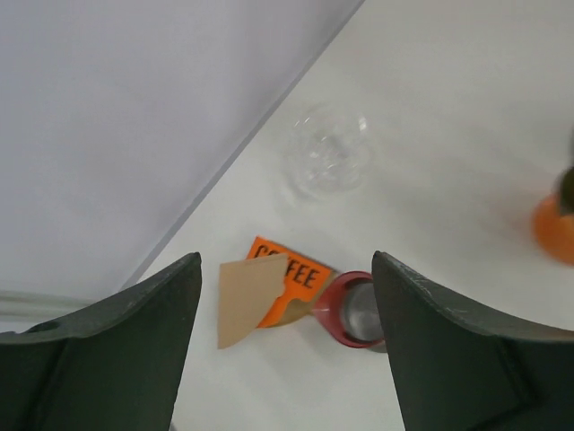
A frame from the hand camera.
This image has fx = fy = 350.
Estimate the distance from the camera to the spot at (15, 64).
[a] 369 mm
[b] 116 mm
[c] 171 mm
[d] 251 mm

[a] 369 mm

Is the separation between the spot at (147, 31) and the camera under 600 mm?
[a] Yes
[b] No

[a] Yes

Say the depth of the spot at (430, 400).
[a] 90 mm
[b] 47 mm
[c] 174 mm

[a] 90 mm

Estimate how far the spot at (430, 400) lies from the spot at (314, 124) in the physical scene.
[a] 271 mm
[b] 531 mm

[b] 531 mm

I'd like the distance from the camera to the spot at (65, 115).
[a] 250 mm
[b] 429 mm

[b] 429 mm

